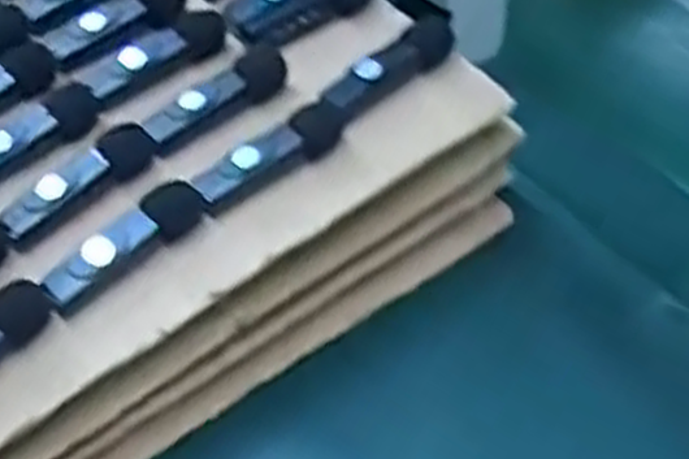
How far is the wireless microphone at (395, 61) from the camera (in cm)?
41.9
